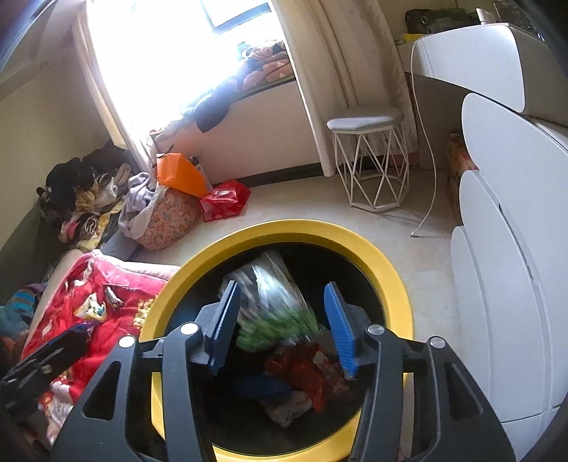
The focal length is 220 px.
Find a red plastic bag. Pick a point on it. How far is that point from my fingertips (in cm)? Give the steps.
Where the fingertips would meet: at (284, 293), depth ~ 12.9 cm
Red plastic bag: at (227, 199), depth ~ 137.7 cm
Forward = object depth - fingertip depth = 137.7 - 12.9 = 124.8 cm
Right of the fingertips ~ -35.7 cm
Down from the fingertips ~ -25.6 cm
Straight-line distance = sqrt(forward**2 + right**2 + down**2) = sqrt(124.8**2 + (-35.7)**2 + (-25.6)**2) = 132.3 cm
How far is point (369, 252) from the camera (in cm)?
18.4
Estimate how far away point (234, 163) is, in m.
1.476
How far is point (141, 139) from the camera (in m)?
1.408
